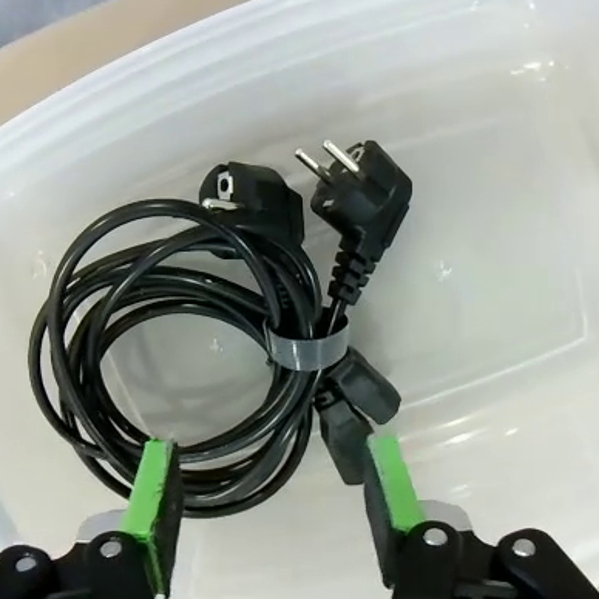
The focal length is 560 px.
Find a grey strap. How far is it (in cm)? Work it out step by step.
Pixel: (304, 355)
Edges: (269, 351), (348, 347)
Size in pixels = sqrt((348 - 269)**2 + (351 - 347)**2) = 79 px
Physical size ~ 2.9 cm
Depth = focal length * physical size / size in pixels = 560 * 2.9 / 79 = 20.6 cm
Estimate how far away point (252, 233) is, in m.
0.193
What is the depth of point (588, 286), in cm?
24.0
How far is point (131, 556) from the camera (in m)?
0.099
